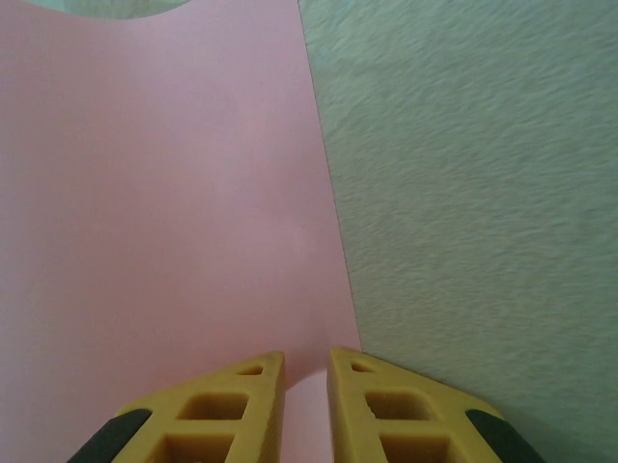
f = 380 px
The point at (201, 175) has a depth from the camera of 10cm.
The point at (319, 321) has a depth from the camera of 9cm.
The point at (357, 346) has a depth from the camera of 9cm.
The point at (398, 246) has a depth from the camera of 7cm.
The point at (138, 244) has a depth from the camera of 12cm.
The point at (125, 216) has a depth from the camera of 12cm.
